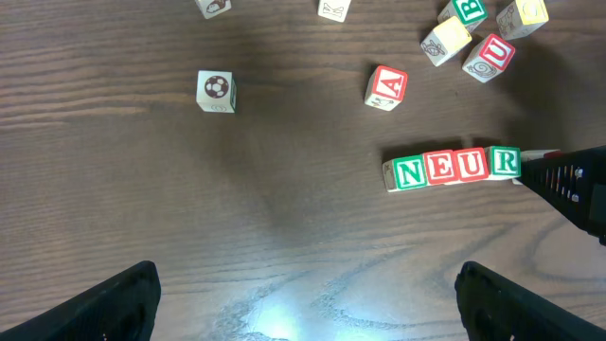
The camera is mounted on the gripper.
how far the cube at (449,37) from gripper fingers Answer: Something like 29.7 centimetres.
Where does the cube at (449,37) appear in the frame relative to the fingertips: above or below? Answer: The cube at (449,37) appears above the fingertips in the frame.
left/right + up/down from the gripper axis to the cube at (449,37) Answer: It's 14.1 centimetres to the right and 5.8 centimetres up in the gripper's frame.
